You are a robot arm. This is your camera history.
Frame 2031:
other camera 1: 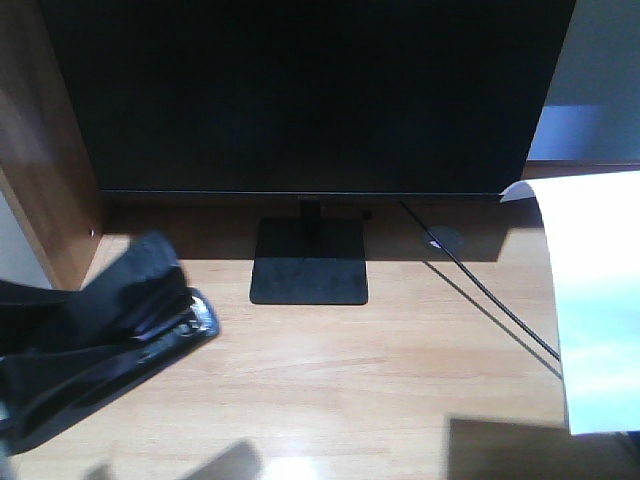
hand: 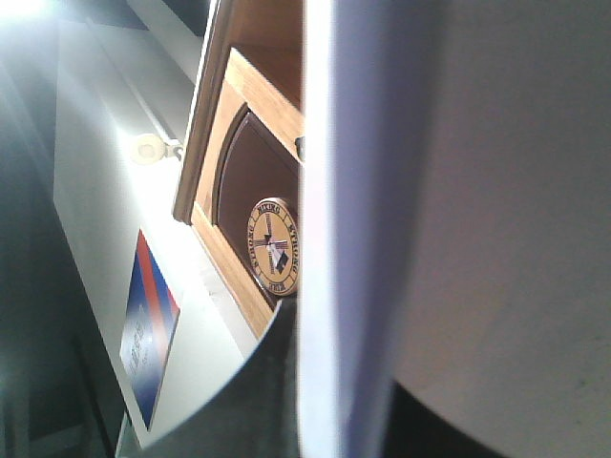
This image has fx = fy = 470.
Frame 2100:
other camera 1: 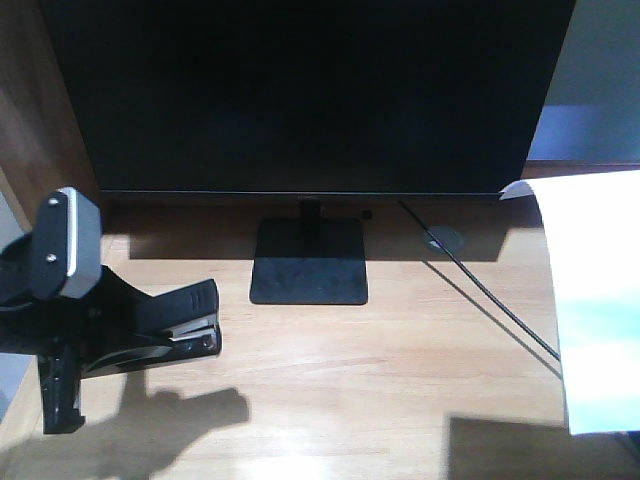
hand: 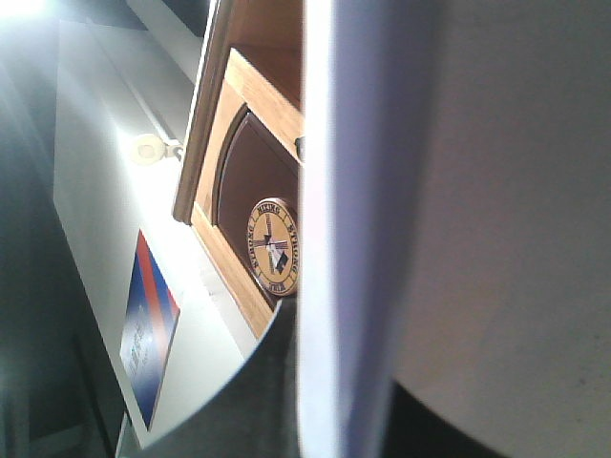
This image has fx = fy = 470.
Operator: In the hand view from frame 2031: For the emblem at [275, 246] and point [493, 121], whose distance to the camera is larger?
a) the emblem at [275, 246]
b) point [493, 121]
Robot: a)
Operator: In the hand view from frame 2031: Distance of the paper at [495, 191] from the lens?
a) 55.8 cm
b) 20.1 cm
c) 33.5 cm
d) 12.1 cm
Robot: c)
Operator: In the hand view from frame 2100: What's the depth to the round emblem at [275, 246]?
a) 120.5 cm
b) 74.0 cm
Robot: b)
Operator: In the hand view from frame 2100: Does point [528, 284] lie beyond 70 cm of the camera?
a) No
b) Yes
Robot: a)
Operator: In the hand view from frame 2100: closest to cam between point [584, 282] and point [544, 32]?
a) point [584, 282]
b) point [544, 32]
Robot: b)
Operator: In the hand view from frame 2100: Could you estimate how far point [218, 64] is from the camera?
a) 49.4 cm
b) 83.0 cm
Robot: b)
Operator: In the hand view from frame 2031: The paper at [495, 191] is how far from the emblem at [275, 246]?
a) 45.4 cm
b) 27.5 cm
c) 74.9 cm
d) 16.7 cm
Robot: a)
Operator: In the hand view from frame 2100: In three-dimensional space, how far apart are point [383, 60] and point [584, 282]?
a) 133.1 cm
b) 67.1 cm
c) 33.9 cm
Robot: c)
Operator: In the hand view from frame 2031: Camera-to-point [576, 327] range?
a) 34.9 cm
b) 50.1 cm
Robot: a)
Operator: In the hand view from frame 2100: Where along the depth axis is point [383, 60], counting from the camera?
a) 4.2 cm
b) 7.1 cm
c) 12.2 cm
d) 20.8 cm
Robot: b)
